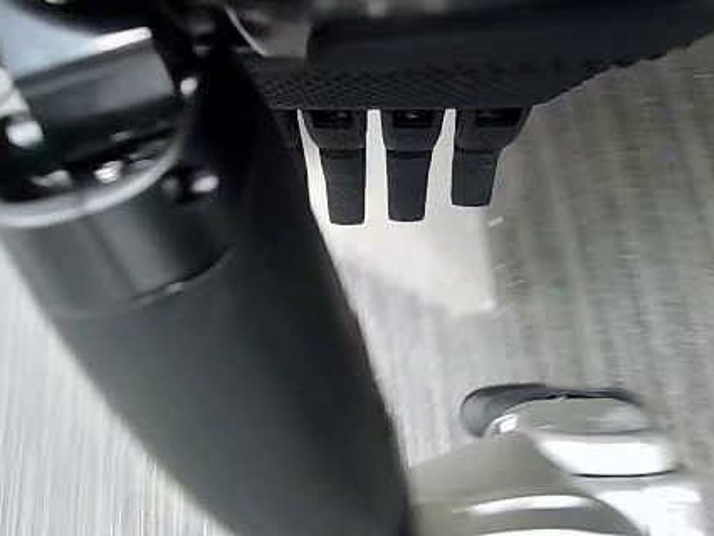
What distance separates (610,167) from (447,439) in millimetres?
386

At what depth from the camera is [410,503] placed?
0.098 meters

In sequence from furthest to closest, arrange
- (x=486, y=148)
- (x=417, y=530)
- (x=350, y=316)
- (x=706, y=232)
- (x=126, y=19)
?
(x=706, y=232) > (x=486, y=148) > (x=417, y=530) > (x=350, y=316) > (x=126, y=19)

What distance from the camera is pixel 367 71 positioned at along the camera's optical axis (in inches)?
2.46

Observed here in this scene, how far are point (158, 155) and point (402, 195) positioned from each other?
119 mm

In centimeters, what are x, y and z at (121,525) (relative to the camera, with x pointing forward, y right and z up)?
(82.3, -36.4, -39.8)

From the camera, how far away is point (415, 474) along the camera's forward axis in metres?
0.132

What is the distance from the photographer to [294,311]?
0.062 meters

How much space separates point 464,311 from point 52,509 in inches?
30.39

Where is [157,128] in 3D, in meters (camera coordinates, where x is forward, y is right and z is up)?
(0.051, -0.020, 0.014)

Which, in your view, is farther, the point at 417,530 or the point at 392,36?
the point at 417,530

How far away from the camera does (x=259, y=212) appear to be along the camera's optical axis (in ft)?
0.184

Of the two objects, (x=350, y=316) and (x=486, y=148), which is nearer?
(x=350, y=316)

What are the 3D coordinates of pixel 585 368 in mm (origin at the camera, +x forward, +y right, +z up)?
(574, 261, -115)

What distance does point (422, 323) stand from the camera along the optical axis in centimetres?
66.7

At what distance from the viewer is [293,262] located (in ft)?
0.199

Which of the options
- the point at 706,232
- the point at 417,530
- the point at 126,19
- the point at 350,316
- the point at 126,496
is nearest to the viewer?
the point at 126,19

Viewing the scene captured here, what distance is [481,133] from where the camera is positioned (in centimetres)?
12.4

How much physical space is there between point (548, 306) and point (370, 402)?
1.878ft

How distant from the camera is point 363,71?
0.062m

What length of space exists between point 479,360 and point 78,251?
24.19 inches

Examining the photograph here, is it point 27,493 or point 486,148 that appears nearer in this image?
point 486,148
